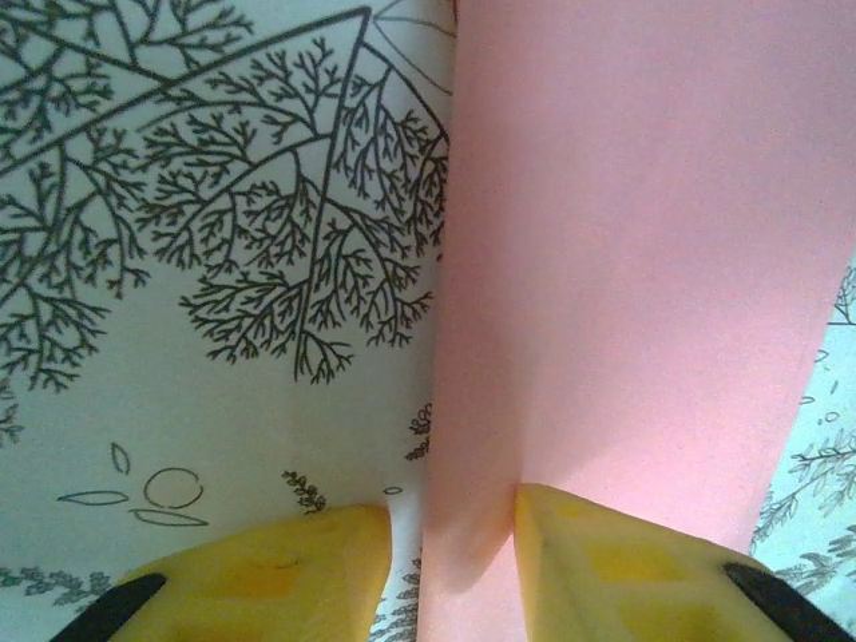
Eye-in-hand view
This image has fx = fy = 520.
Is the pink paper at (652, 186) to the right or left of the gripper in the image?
Right
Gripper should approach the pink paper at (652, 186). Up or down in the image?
Up
